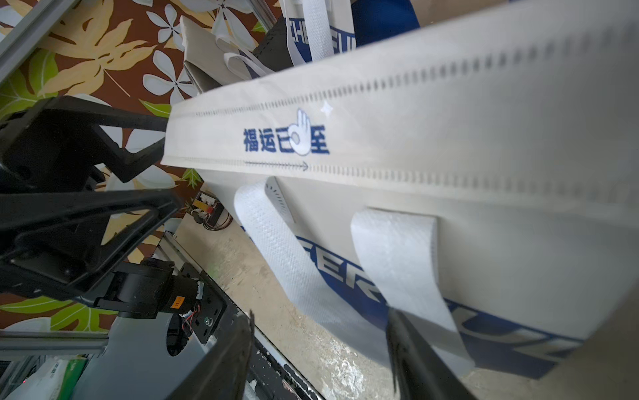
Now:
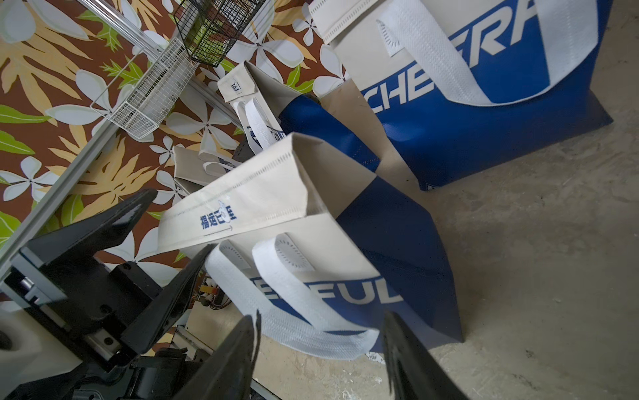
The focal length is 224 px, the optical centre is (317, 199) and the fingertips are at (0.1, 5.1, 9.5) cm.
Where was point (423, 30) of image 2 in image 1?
out of view
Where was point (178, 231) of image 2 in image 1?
[198, 141]
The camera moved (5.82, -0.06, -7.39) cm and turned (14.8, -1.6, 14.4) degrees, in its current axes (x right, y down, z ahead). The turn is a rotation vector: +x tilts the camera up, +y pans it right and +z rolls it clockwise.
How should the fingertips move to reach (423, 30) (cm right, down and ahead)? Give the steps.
In image 1: out of view, so can't triangulate
Depth ≈ 17.4 cm
Right of the camera ≈ 8.2 cm
Down from the camera ≈ -12.2 cm
Offset = (right, down, depth) - fingertips = (8.2, -12.2, 17.4) - (0.1, 5.1, 9.5) = (8.1, -17.3, 7.9) cm
Between the fingers? no
